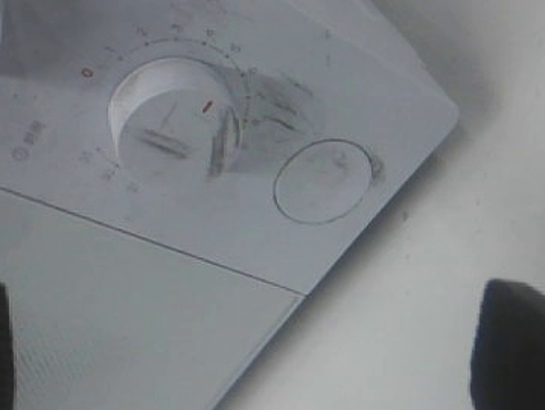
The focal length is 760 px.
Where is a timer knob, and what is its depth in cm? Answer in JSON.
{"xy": [174, 124], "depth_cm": 21.6}
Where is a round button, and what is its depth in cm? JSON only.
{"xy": [326, 177], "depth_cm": 26.2}
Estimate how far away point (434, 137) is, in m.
0.266
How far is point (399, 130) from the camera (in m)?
0.259
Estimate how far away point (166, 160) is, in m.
0.222
